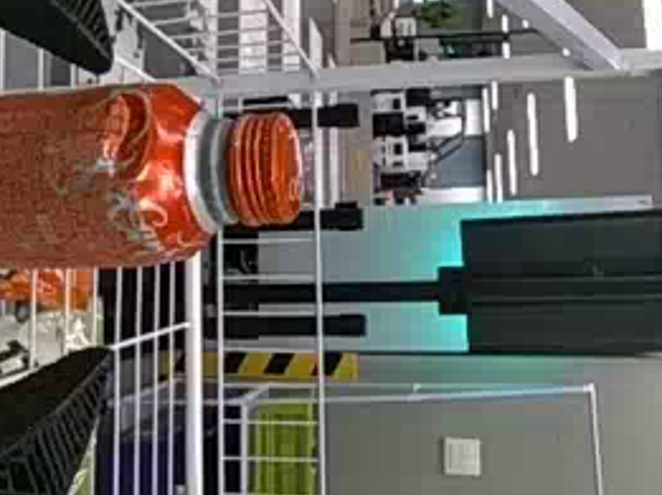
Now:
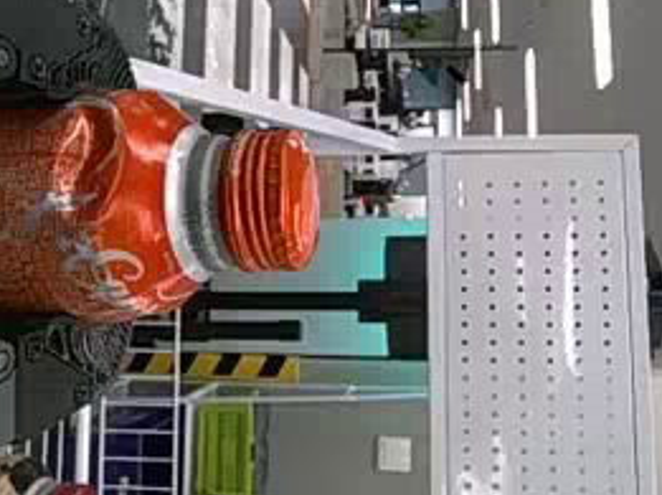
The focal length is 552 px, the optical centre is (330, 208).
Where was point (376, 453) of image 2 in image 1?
[442, 455]
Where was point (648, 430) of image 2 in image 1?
out of view
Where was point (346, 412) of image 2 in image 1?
[410, 412]
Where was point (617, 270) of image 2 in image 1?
out of view
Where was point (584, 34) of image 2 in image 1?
[630, 10]
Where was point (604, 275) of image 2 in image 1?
out of view
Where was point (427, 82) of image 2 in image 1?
hidden
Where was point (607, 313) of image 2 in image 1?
out of view
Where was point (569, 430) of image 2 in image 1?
out of view
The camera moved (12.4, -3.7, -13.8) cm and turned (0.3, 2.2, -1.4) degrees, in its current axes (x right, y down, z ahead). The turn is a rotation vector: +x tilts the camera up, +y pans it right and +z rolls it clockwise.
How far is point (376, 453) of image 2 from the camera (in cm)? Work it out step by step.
Match in image 1: (442, 455)
Lens distortion: small
Corrected for the turn = (442, 455) rotated by (-0.3, -2.2, 1.4) degrees = (414, 459)
Parallax in x = 414 - 376 = 38 px
Pixels from centre = 414 - 330 = 84 px
Depth = (focal length * move right - pixels from centre * move ahead) / parallax = (552 * 12.4 - 84 * (-13.8)) / 38 = (6844.8 - (-1159.2)) / 38 = 8004 / 38 = 210.6 cm
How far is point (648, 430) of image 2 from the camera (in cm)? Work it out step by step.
Match in image 1: out of view, so can't triangulate
Depth by eye ≈ 47.8 cm
